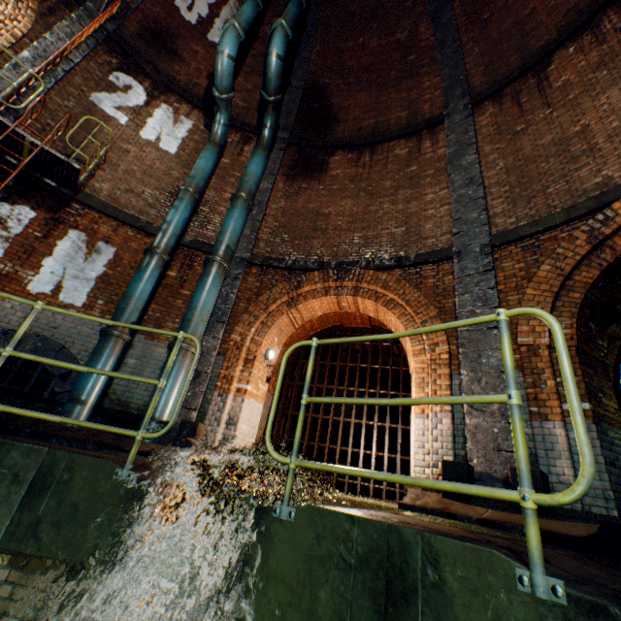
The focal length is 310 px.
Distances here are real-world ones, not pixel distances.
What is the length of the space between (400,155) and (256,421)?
826 centimetres

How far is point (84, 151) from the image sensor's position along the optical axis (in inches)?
290

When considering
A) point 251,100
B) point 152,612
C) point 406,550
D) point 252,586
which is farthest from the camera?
point 251,100

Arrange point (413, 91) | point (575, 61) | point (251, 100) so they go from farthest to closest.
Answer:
point (251, 100) → point (413, 91) → point (575, 61)

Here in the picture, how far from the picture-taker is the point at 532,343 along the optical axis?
4723mm

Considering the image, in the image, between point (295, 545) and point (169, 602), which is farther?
point (169, 602)

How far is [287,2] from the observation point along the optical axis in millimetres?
9398

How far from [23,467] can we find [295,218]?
752 cm

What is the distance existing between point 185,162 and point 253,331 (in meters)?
5.50

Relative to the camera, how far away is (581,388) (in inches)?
166

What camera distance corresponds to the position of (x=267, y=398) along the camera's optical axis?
348 inches

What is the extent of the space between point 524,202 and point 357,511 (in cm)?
649

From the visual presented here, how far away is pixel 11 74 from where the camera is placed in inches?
254

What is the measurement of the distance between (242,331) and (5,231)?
490cm

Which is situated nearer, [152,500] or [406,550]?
[406,550]

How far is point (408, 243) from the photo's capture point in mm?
7316

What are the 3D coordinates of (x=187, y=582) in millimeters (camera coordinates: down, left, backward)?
(2034, 917, -2320)

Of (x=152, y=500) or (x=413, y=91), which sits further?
(x=413, y=91)

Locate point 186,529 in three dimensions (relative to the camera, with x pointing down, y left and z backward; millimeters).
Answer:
(1957, 1107, -2777)

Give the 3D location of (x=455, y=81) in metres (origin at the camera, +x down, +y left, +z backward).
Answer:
(-6.66, -4.23, -9.05)

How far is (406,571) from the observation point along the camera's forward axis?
5.40ft

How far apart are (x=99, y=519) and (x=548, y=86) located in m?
10.5

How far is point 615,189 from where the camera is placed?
15.8 ft
